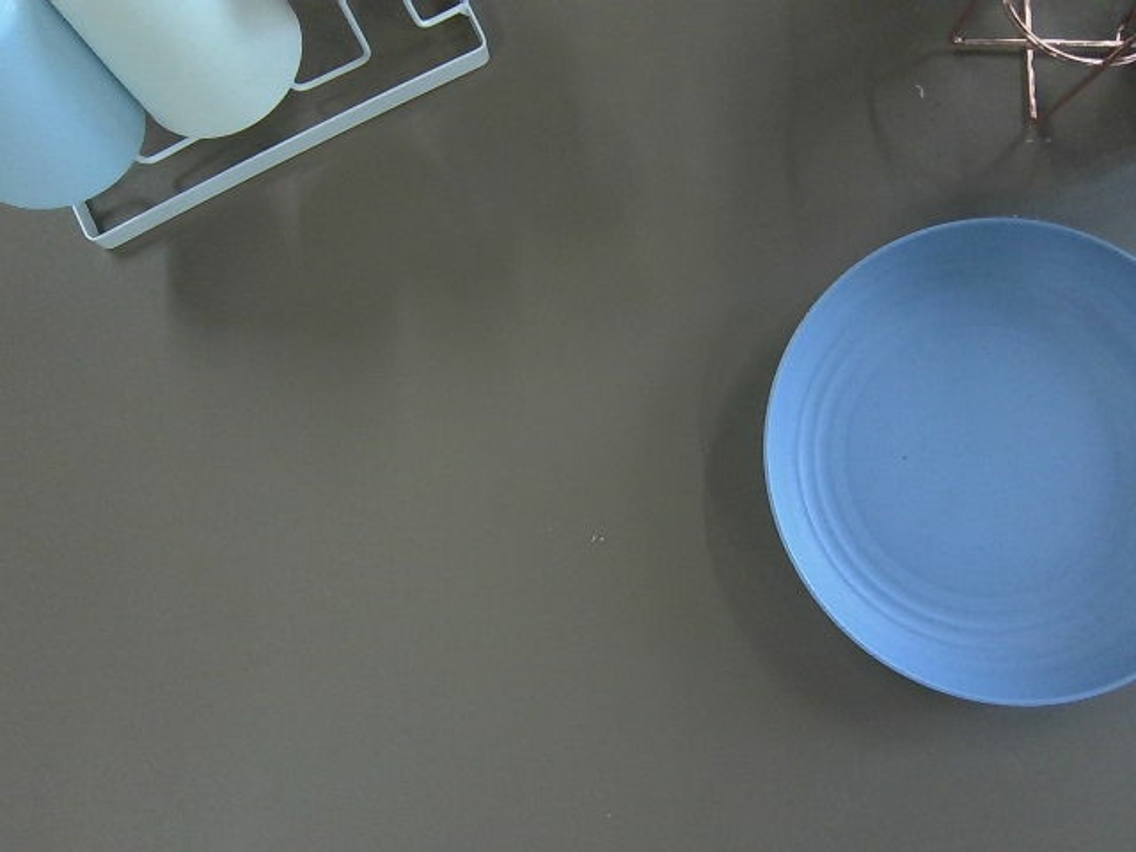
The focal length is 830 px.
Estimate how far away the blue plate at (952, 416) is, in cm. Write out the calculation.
Real size ≈ 22.0 cm
Edges: (950, 224), (950, 693)
Size in pixels = 693 − 224 = 469 px
Depth = focal length × real size / size in pixels = 830 × 22.0 / 469 = 38.9 cm
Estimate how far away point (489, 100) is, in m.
0.438
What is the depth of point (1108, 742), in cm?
39.0
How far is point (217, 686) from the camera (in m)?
0.409
